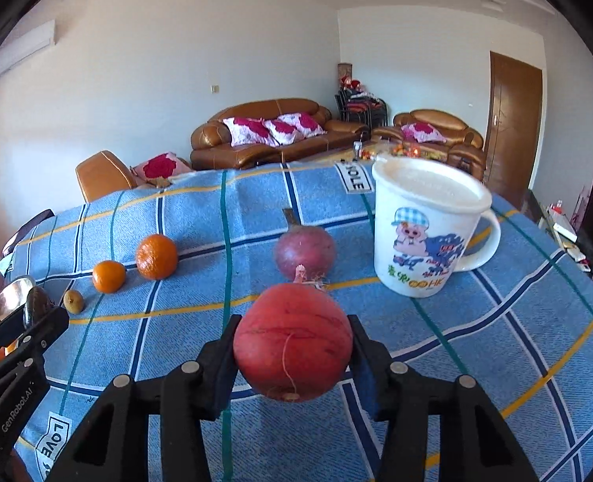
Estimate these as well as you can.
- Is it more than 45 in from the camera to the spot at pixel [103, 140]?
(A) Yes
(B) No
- (A)
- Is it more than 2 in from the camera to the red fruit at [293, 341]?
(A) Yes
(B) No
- (A)
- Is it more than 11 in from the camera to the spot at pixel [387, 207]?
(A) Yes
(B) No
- (B)
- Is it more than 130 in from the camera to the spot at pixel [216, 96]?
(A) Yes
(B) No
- (B)
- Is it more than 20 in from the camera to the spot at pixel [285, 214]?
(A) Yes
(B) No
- (B)
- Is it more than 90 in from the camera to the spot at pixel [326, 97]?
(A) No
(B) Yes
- (B)
